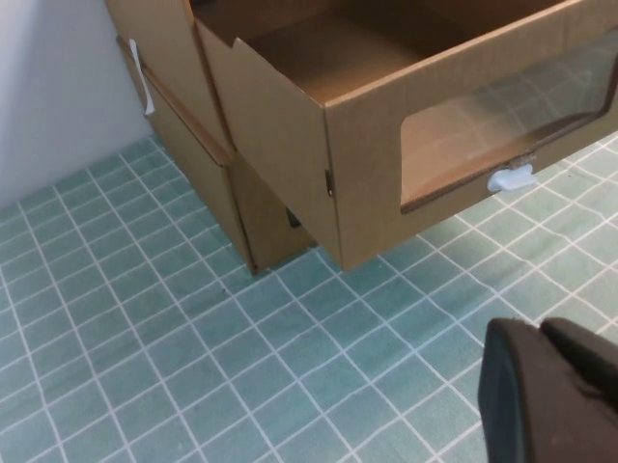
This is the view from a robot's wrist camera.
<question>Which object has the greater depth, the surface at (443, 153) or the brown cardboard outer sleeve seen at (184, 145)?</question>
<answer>the brown cardboard outer sleeve seen at (184, 145)</answer>
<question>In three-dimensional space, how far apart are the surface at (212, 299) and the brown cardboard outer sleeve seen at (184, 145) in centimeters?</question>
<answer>~16.3 centimetres</answer>
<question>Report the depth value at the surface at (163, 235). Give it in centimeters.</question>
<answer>~65.5 centimetres</answer>
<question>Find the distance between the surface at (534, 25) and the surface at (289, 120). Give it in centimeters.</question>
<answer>~14.6 centimetres</answer>
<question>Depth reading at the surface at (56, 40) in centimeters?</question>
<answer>~70.2 centimetres</answer>
